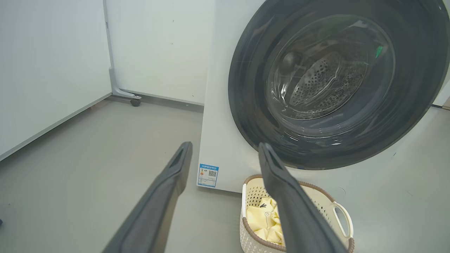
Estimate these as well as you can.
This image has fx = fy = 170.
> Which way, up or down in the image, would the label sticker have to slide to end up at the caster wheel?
Up
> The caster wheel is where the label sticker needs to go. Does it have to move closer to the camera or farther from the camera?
Farther
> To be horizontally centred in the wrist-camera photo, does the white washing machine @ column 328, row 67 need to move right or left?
Left
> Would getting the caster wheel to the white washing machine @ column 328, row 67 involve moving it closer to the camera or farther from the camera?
Closer
